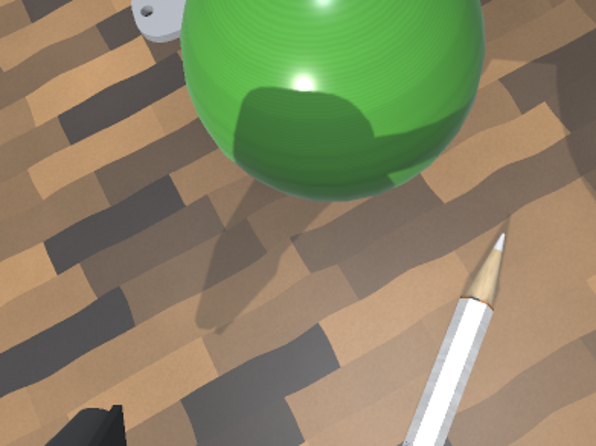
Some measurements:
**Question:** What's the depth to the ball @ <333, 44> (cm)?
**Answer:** 11.5 cm.

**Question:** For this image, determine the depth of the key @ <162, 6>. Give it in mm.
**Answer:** 199 mm.

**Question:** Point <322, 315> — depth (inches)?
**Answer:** 6.3 in.

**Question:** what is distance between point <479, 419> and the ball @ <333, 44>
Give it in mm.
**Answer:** 90 mm.

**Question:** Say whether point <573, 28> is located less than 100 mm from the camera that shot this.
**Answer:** No.

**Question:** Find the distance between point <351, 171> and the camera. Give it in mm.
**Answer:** 130 mm.

